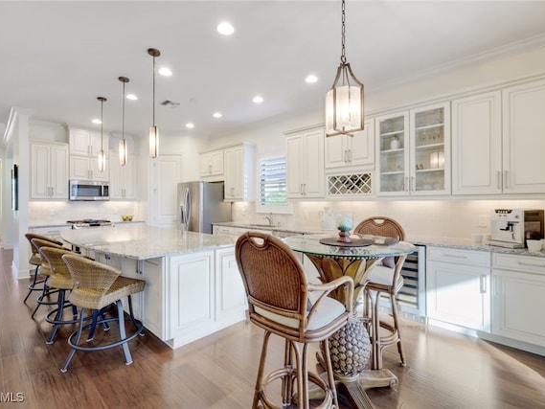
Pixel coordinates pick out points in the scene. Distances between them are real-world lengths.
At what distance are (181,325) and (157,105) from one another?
344 cm

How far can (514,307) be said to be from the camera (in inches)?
101

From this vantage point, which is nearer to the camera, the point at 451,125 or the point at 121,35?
the point at 121,35

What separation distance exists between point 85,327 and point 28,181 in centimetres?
365

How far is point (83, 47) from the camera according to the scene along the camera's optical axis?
2779 millimetres

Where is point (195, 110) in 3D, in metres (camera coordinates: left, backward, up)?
(1.30, -4.80, 1.58)

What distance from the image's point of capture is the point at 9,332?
2.75m

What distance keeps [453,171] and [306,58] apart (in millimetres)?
1980

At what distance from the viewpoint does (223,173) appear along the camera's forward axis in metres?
5.83

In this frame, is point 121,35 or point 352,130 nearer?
point 352,130

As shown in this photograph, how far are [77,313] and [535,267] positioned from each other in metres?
4.55

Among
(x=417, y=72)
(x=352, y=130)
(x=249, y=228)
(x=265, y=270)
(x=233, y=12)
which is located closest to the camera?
(x=265, y=270)

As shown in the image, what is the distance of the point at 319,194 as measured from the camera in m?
4.26

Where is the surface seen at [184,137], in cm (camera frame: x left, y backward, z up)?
(198, -635, 150)

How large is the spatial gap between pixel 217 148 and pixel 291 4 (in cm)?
390

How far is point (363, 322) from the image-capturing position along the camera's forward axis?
222cm

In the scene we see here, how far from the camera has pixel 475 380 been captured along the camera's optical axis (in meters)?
2.15

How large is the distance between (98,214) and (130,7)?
16.6 feet

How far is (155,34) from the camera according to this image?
2598mm

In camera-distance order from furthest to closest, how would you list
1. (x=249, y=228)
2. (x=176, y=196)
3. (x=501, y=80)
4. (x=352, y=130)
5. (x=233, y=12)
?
(x=176, y=196), (x=249, y=228), (x=501, y=80), (x=233, y=12), (x=352, y=130)

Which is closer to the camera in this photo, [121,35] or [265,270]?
[265,270]

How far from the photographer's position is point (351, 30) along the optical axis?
8.50ft

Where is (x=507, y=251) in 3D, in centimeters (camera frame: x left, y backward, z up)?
(-206, -258, -41)
